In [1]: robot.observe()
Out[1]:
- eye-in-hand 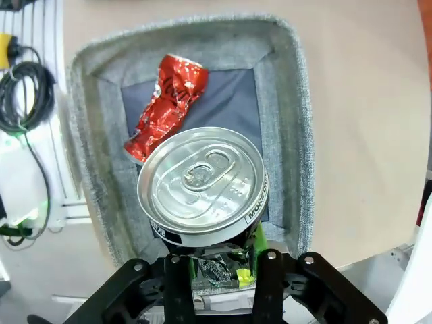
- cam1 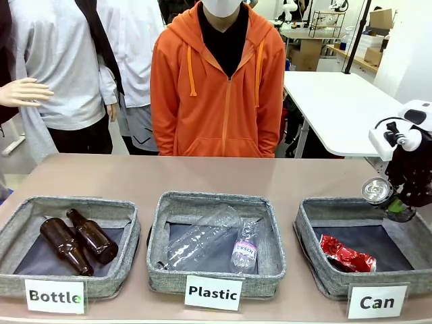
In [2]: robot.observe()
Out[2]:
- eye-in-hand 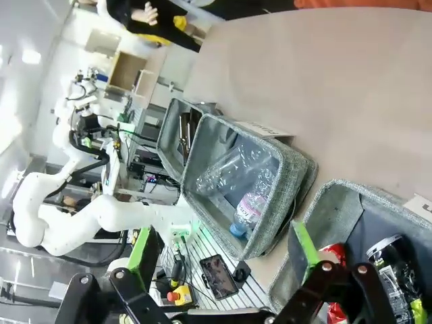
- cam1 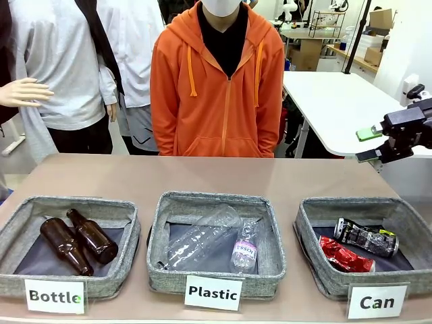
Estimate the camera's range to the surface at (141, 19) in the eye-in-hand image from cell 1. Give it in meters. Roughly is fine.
0.25 metres or so.
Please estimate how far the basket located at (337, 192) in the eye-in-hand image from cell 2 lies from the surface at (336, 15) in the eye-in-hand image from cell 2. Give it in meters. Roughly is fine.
Somewhere around 0.38 metres.
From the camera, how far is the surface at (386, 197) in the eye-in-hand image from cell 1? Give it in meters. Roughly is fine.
Roughly 0.35 metres from the viewpoint.
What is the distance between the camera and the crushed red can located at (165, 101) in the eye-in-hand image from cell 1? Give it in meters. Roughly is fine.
About 0.24 metres from the camera.
